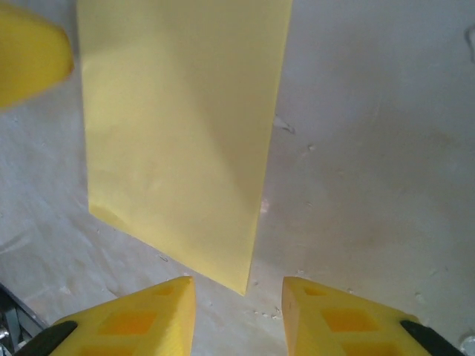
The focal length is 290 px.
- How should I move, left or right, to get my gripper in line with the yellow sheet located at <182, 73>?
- left
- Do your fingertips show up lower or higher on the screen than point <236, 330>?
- higher
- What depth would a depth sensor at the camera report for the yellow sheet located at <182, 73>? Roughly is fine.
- 4 in
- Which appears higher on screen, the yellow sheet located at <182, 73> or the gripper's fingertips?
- the yellow sheet located at <182, 73>
